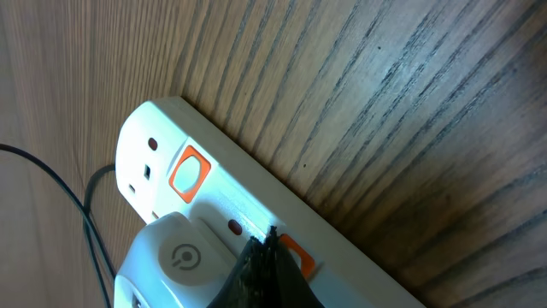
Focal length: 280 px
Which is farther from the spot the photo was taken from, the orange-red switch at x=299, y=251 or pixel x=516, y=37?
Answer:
the orange-red switch at x=299, y=251
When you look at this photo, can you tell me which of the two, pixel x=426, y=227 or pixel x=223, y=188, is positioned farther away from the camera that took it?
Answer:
pixel x=223, y=188
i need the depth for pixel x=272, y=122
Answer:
about 11.3 cm
